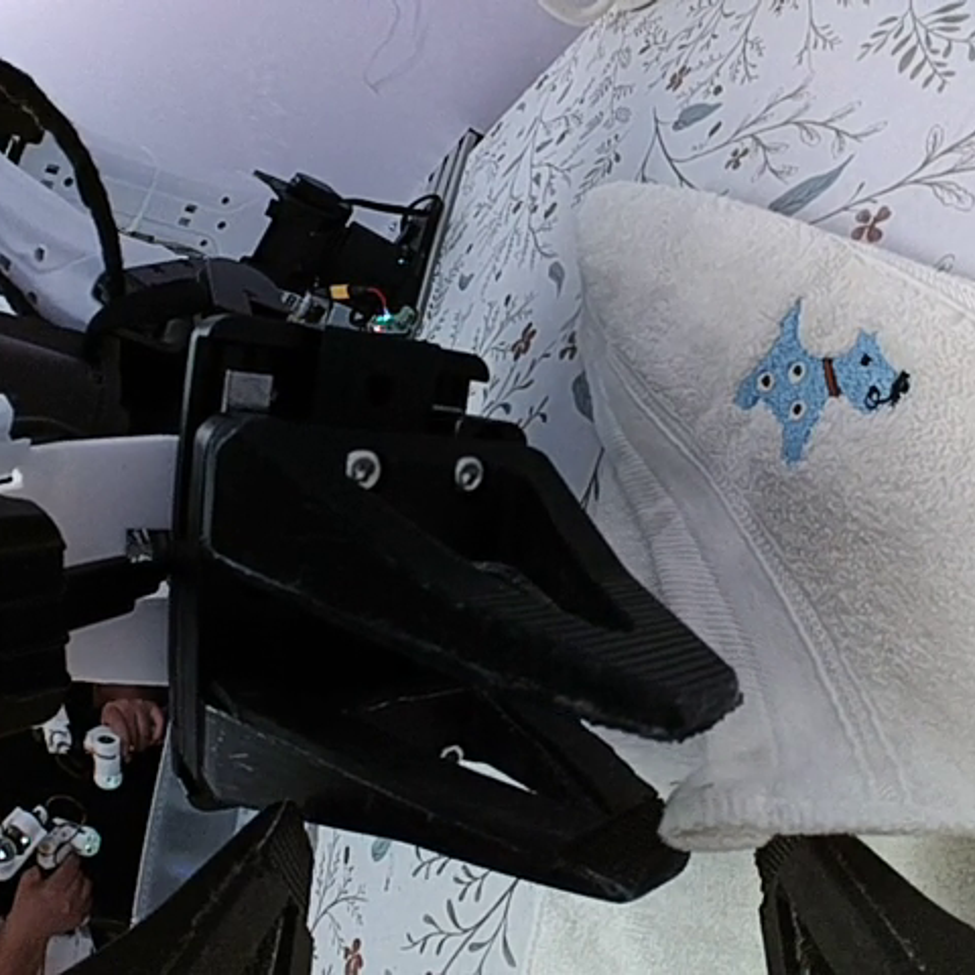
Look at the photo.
I'd like to know the vertical offset, gripper frame, from my fingers' line to the towel seen at column 892, row 472. Use meters. -> 0.04 up
how far is the towel seen at column 892, row 472 in front of gripper along the direction its pointing
Use meters. Just the number. -> 0.05
In image terms, is the towel seen at column 892, row 472 left of the end effector? Reply YES or NO. -> NO
